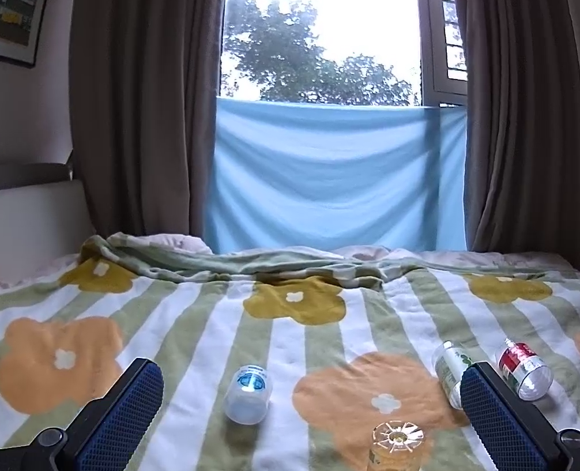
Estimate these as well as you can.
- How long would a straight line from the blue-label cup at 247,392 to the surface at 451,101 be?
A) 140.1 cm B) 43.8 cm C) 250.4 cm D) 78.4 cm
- A
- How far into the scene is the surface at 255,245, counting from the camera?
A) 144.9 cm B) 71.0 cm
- A
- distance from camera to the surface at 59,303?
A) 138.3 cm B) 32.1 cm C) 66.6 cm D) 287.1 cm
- C
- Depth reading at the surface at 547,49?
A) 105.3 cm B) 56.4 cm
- A
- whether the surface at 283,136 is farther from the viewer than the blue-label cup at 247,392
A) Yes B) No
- A
